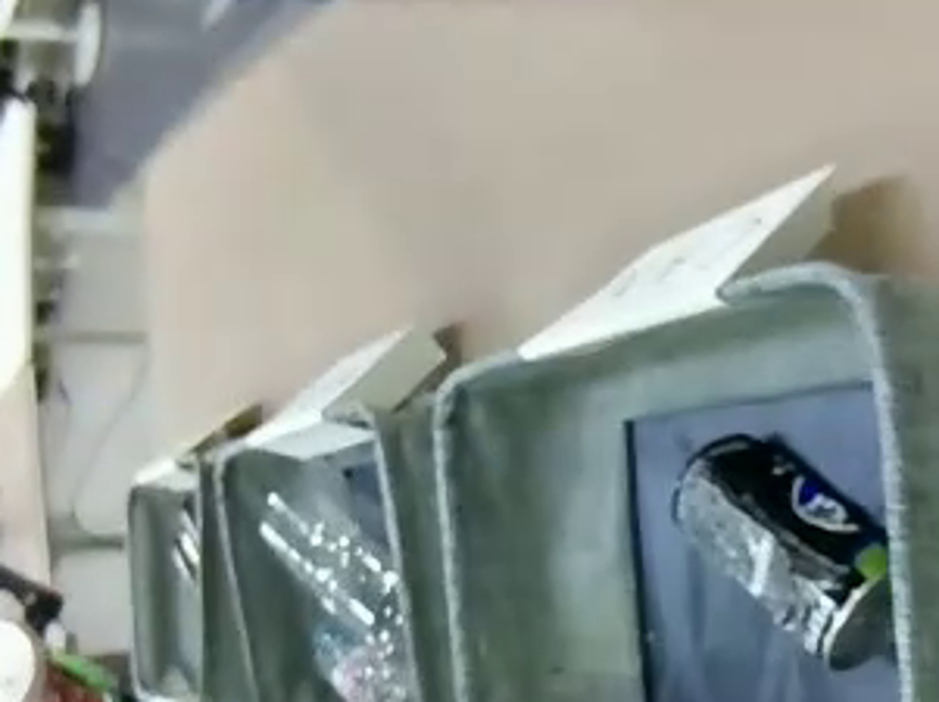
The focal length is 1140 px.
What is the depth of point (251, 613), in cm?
82.1
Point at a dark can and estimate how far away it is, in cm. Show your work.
Pixel: (759, 513)
Opposite edges: (753, 591), (842, 495)
Size in pixels = sqrt((842 - 753)^2 + (591 - 495)^2) = 131 px
Real size ≈ 5.2 cm
Depth = focal length * real size / size in pixels = 1140 * 5.2 / 131 = 45.3 cm
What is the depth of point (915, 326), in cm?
34.3
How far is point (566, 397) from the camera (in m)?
0.55
